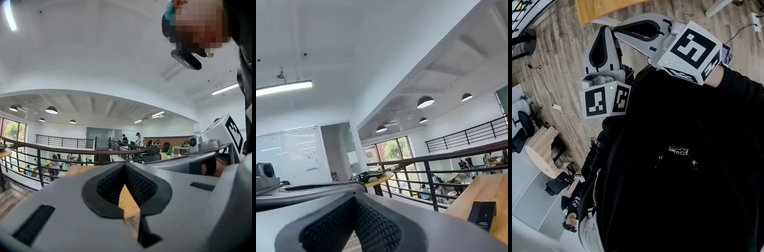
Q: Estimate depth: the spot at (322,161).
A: 9.4ft
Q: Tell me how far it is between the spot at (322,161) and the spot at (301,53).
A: 8.7ft
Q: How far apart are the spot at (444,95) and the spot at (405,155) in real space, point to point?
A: 13.8ft
